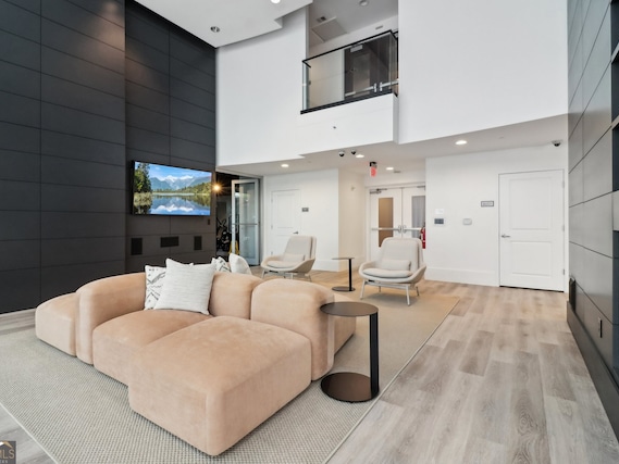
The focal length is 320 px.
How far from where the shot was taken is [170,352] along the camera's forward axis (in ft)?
5.91

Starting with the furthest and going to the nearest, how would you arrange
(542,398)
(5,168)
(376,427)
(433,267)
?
(433,267)
(5,168)
(542,398)
(376,427)

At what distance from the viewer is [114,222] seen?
5.12m

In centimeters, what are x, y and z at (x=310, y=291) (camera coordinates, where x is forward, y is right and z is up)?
(235, 0, -44)

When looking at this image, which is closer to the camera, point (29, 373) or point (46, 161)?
point (29, 373)

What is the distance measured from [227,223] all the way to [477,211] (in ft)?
27.3

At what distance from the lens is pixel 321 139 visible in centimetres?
577

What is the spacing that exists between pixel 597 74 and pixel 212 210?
20.9 feet

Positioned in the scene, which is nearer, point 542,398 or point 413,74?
point 542,398

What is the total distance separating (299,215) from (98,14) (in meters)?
5.34

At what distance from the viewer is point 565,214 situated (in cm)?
538

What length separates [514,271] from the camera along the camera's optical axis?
5833 millimetres

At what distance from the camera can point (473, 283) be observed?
20.2ft

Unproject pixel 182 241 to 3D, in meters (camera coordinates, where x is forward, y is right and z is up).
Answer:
(6.44, -2.60, -0.20)

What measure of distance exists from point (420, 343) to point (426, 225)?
12.8 feet

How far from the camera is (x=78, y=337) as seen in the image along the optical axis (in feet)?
8.24

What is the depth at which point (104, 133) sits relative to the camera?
4.97 m

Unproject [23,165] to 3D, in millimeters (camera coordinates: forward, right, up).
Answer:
(4053, -3763, 873)

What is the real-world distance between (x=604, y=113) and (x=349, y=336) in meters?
2.60

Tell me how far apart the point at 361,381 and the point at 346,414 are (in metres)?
0.43

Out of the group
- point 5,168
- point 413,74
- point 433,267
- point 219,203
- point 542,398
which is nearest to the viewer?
point 542,398

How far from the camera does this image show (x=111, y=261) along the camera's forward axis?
5087 mm

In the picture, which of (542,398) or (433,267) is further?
(433,267)
